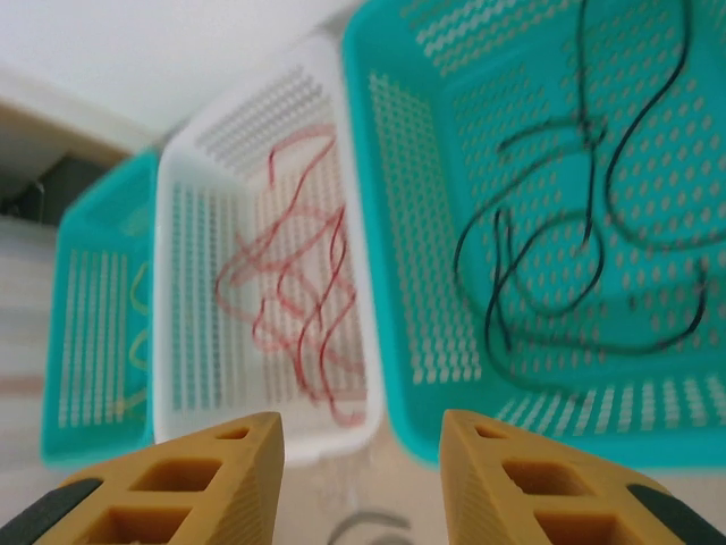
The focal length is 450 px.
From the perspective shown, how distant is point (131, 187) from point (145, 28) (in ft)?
0.65

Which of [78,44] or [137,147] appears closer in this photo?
[78,44]

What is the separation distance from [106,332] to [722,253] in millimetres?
715

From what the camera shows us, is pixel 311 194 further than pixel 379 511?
Yes

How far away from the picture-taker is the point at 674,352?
28.1cm

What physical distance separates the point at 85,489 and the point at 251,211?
51.1 centimetres

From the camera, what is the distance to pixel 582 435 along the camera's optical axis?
22.4cm

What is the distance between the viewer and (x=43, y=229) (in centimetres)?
78.2

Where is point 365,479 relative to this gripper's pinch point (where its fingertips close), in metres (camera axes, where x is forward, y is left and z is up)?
(0.307, -0.004, -0.155)

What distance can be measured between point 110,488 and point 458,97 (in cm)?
41.4

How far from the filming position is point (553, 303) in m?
0.33

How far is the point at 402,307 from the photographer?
0.988 ft

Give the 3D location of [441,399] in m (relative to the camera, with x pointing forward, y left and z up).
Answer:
(0.297, -0.054, -0.086)

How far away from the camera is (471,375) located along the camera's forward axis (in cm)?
32.9

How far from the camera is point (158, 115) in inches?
25.22

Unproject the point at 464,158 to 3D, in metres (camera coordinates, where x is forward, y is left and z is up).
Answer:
(0.395, -0.092, 0.099)

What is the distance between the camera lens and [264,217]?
1.764 feet

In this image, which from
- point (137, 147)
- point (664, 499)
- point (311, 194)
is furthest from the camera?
point (137, 147)

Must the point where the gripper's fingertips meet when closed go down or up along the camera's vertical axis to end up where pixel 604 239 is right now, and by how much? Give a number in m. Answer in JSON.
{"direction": "up", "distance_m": 0.056}

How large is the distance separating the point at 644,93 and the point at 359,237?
0.752 ft

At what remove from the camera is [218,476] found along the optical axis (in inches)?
2.61

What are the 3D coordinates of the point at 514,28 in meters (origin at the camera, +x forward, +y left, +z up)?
(0.369, -0.128, 0.200)

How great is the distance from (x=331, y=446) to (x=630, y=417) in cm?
18.1

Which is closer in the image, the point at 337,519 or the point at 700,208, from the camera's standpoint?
the point at 700,208

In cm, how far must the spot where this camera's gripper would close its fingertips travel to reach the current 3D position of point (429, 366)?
21.5

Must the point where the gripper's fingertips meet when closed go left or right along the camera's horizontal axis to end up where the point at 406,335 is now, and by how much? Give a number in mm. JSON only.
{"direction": "right", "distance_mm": 30}

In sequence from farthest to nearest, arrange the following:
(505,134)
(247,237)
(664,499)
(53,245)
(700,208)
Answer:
1. (53,245)
2. (247,237)
3. (505,134)
4. (700,208)
5. (664,499)
